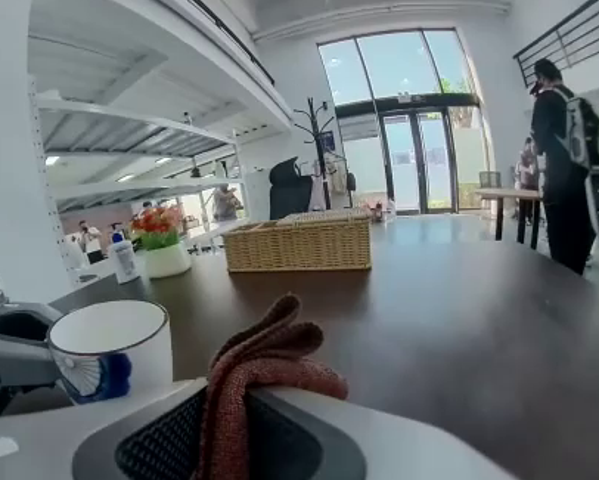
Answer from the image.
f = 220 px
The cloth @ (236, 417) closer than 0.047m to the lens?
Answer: Nope
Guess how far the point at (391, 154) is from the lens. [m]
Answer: 5.25m
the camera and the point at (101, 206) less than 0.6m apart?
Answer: Nope
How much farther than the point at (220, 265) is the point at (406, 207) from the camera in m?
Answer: 4.89m
